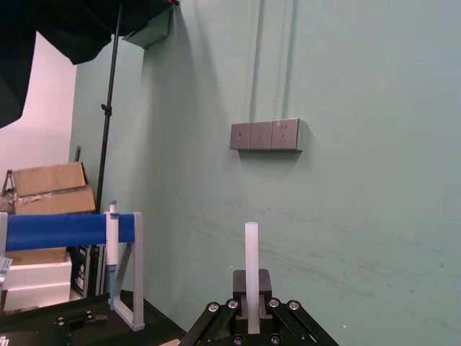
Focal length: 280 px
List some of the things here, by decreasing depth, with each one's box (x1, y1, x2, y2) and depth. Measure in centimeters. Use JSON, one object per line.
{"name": "cardboard box", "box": [15, 185, 95, 214], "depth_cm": 166.5}
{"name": "cardboard box", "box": [12, 162, 86, 197], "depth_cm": 158.1}
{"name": "cardboard box", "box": [5, 247, 66, 268], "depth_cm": 157.1}
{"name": "white box", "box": [4, 282, 71, 311], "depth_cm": 150.7}
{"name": "cardboard box", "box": [0, 254, 72, 316], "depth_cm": 148.2}
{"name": "white box", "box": [3, 254, 71, 290], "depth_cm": 147.3}
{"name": "black cloth", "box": [0, 0, 171, 128], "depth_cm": 110.8}
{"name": "white plastic stand", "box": [114, 213, 145, 331], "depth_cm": 67.7}
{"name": "blue roll", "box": [6, 214, 135, 251], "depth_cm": 54.6}
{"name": "white plastic stand", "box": [0, 212, 8, 257], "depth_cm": 52.5}

